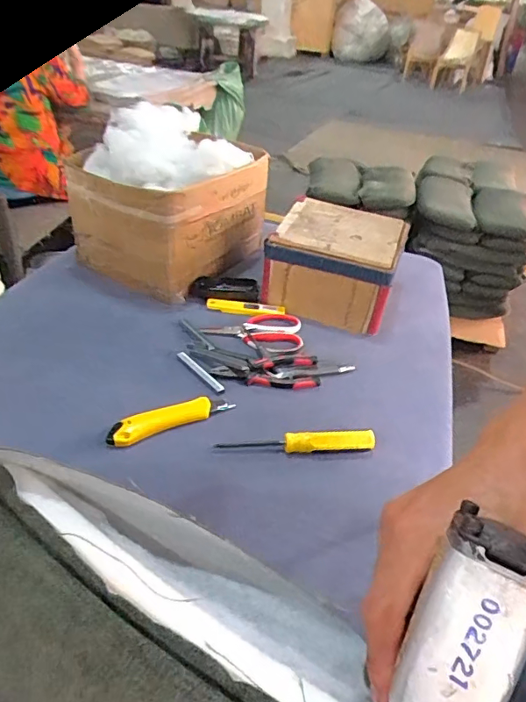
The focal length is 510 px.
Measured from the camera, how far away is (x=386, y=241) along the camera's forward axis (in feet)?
2.83

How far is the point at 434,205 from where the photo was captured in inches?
78.48

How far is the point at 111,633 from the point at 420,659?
5.98 inches

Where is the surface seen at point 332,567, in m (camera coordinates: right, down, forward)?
(0.071, 0.221, 0.516)

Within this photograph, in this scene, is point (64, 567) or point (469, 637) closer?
point (469, 637)

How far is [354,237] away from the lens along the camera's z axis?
856 millimetres

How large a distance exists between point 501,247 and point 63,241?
1.70 metres

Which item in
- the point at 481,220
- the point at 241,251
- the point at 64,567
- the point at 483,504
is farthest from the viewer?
the point at 481,220

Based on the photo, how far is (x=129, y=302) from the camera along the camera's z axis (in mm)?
860

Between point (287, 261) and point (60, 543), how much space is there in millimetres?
620

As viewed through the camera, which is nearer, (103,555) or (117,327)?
(103,555)

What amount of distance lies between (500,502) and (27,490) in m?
0.27

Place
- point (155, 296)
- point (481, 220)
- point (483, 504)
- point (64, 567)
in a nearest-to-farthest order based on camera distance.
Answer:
point (483, 504)
point (64, 567)
point (155, 296)
point (481, 220)

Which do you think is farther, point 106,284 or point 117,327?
point 106,284

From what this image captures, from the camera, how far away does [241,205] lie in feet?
3.06

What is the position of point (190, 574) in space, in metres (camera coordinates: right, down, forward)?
(-0.044, 0.136, 0.308)

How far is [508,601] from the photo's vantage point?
0.20m

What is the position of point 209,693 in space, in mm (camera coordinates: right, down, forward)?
(-26, 165, 244)

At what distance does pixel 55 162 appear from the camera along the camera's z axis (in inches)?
80.71

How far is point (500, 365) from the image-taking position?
215.9cm

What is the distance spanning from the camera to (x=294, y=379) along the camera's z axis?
739 millimetres

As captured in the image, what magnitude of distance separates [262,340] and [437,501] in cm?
56.5

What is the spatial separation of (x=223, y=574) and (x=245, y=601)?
0.070ft
